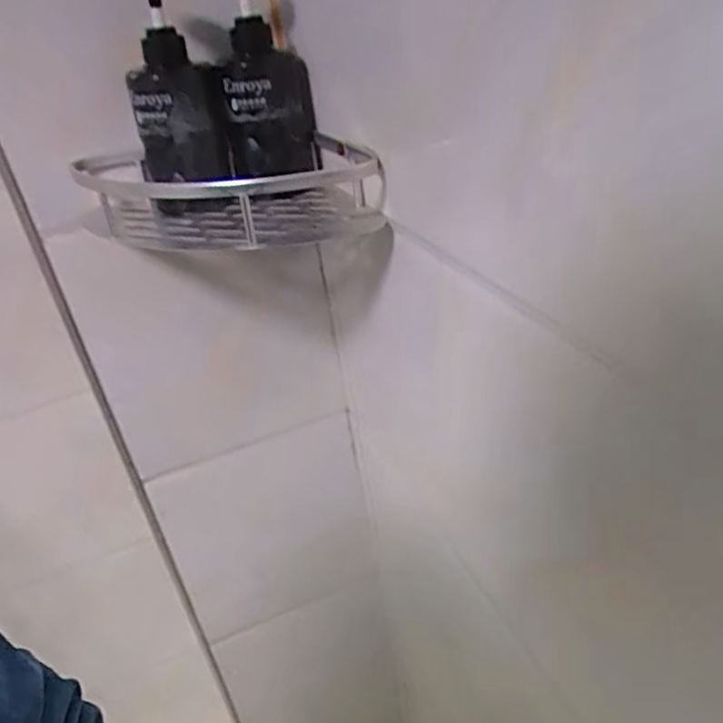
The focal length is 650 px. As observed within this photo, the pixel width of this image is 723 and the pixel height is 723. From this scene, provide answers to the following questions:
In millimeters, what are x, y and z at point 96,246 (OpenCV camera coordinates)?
(-246, -107, 607)

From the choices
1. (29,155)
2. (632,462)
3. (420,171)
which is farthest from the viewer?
(29,155)

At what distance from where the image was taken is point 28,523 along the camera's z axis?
0.911m

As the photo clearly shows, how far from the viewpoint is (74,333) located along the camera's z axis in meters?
0.652

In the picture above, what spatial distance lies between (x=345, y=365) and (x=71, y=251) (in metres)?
0.316

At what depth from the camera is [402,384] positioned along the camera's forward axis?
0.636 m

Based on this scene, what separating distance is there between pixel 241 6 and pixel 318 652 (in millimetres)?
887

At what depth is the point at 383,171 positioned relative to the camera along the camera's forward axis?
477mm

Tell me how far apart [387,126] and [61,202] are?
0.291 meters

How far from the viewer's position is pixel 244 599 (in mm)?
879

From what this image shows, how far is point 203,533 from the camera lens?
2.674 feet

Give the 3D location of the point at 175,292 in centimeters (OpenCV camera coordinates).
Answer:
(-19.1, -7.0, 67.1)

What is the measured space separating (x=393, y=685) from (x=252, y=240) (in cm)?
82.6

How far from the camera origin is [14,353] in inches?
32.16

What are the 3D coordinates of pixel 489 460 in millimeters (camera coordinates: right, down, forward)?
(86, 67, 441)

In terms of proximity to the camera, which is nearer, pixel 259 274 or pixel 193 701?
pixel 259 274

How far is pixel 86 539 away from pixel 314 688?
0.438 meters

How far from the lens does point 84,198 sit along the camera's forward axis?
0.563 metres

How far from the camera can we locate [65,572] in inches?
36.95

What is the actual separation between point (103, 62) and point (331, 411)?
0.441 meters

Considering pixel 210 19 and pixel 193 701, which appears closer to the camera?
pixel 210 19

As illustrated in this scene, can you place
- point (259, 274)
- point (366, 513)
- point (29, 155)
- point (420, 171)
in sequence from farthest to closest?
point (366, 513) → point (259, 274) → point (29, 155) → point (420, 171)

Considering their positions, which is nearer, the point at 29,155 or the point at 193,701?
the point at 29,155
